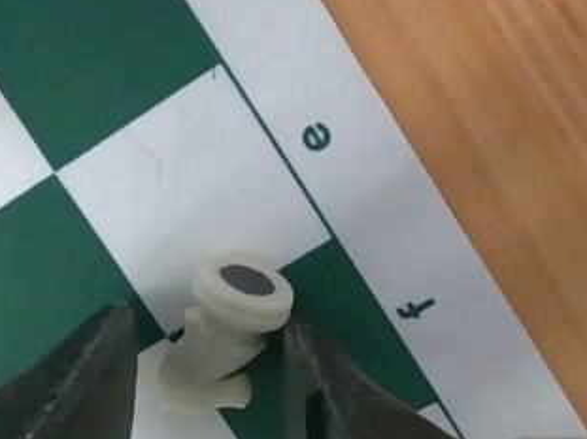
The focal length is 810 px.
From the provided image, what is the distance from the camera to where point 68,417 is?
0.304 feet

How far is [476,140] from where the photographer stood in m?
0.146

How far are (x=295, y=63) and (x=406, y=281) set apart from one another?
0.044m

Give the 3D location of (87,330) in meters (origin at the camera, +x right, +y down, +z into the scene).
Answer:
(-0.034, 0.018, 0.132)

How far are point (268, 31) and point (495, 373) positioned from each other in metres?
0.075

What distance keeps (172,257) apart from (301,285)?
0.080 ft

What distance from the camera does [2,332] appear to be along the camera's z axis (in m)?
0.152

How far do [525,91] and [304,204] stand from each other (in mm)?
43

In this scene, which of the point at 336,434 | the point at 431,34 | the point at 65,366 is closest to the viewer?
the point at 336,434

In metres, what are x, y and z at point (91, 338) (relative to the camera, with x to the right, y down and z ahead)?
(-0.032, 0.019, 0.125)

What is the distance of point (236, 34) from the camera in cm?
14.2

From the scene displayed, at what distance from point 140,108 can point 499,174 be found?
6.5cm

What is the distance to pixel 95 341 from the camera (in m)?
0.123

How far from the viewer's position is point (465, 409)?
15.4 cm

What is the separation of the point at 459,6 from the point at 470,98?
16mm

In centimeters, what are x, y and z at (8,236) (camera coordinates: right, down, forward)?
(-5.4, 0.3, 14.9)

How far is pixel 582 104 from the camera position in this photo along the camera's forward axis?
0.476ft

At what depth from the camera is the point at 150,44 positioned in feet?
0.467

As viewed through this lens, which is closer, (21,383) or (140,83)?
(21,383)

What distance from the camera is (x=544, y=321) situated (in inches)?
5.99

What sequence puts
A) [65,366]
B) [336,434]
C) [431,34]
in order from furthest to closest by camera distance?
[431,34], [65,366], [336,434]

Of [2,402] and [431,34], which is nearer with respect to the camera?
[2,402]

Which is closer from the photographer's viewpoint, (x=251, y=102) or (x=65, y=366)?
(x=65, y=366)
